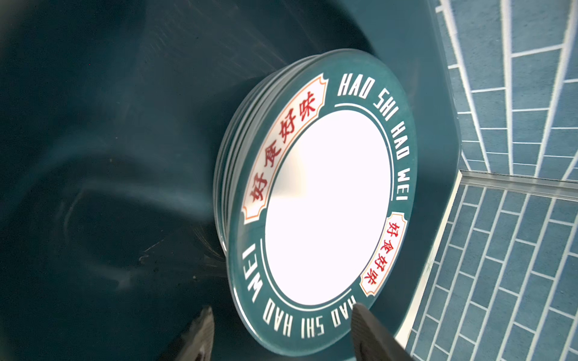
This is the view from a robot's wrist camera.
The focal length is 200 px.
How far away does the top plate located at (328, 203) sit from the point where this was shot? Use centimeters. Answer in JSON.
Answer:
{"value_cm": 14.8}
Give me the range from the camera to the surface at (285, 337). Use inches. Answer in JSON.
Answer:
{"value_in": 4.9}
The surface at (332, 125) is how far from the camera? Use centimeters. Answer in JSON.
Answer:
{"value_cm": 12.6}
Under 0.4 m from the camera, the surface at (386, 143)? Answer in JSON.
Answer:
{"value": true}
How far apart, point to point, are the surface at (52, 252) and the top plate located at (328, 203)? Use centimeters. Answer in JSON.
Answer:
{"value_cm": 15.5}
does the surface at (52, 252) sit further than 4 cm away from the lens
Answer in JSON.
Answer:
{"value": true}
